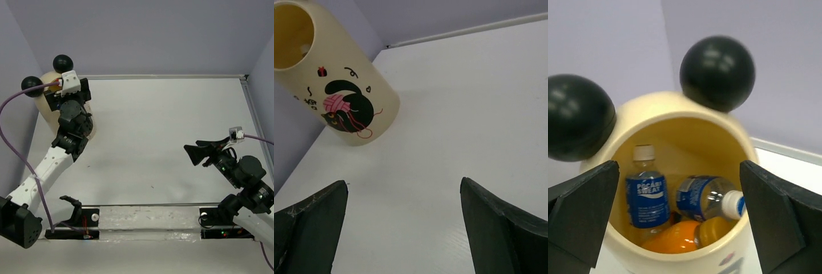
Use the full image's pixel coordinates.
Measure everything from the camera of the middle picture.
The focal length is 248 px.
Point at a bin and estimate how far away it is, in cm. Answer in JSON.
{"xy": [326, 81], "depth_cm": 49.2}
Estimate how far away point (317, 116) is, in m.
0.558
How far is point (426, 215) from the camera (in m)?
0.420
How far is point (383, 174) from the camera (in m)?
0.528
